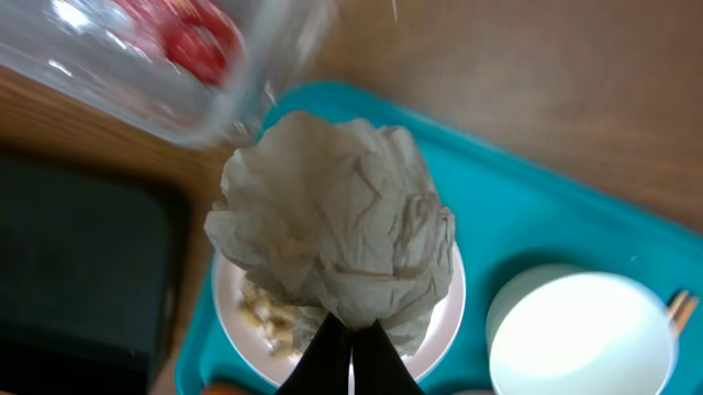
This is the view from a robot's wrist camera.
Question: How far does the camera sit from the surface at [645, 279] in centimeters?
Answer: 27.5 centimetres

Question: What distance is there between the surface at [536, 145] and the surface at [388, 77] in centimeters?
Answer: 11.9 centimetres

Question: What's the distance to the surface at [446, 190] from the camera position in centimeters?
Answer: 26.8 centimetres

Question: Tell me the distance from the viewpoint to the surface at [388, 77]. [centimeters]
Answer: 25.4 centimetres

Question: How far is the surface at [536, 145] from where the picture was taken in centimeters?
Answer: 26.0 centimetres

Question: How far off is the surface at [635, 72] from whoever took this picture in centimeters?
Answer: 24.7 centimetres

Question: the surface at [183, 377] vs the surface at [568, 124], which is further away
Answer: the surface at [183, 377]

